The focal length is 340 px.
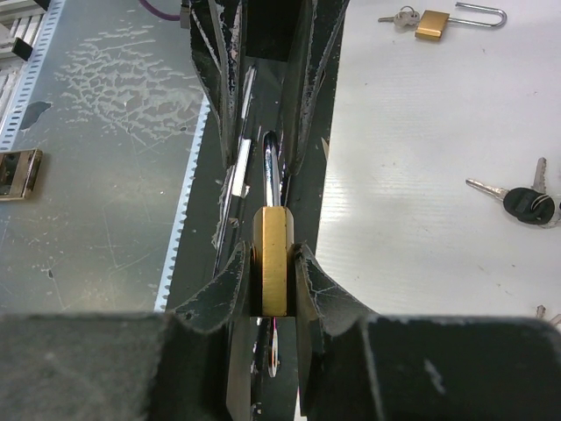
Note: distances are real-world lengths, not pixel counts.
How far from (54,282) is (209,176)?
0.803ft

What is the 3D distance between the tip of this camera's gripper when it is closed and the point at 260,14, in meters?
0.118

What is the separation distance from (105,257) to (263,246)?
1.205 feet

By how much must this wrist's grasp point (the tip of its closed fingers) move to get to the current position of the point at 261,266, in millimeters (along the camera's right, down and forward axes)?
(-5, 2, -30)

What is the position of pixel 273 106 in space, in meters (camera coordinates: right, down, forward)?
(-0.009, -0.123, 0.402)

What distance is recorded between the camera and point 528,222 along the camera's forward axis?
285 millimetres

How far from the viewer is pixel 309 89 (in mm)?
139

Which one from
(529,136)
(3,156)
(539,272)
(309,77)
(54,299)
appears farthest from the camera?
(3,156)

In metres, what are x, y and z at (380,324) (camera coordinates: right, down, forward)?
(0.010, 0.011, 0.034)

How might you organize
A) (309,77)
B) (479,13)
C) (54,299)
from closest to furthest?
(309,77) < (479,13) < (54,299)

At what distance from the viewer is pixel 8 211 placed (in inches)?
19.52

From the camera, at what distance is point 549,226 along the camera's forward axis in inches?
11.23

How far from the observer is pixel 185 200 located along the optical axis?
40.5 centimetres

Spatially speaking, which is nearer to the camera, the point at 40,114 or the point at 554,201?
the point at 554,201

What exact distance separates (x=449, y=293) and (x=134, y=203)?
0.364 metres

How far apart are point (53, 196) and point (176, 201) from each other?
8.07 inches

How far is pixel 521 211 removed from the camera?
0.284 meters

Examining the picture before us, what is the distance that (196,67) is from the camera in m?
0.172

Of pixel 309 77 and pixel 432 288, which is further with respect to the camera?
pixel 432 288

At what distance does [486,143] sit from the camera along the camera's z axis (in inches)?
12.59

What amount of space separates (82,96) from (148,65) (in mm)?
120

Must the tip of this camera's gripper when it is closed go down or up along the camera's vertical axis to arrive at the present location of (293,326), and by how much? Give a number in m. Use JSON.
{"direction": "down", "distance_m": 0.097}

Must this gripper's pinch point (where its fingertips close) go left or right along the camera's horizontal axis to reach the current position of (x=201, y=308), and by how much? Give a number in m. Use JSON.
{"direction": "left", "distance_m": 0.017}

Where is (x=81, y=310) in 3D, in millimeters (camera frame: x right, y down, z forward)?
(-240, 119, 408)

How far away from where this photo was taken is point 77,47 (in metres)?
0.553

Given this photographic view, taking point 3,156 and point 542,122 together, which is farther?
point 3,156

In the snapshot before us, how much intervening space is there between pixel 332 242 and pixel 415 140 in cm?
13.2
